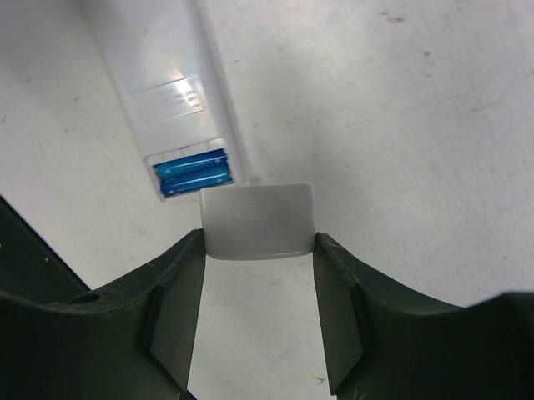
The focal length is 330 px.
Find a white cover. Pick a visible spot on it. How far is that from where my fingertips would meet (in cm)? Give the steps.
Where the fingertips would meet: pixel (258, 240), depth ≈ 14.9 cm
White cover: pixel (259, 218), depth ≈ 13.9 cm
Forward = object depth - fingertip depth = 13.9 - 14.9 = -1.0 cm
Right of the fingertips ≈ 0.0 cm
Down from the fingertips ≈ -1.0 cm
Straight-line distance = sqrt(forward^2 + right^2 + down^2) = sqrt((-1.0)^2 + 0.0^2 + (-1.0)^2) = 1.4 cm
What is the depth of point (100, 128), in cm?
19.9
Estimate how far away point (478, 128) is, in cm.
18.6
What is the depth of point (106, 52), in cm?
17.1
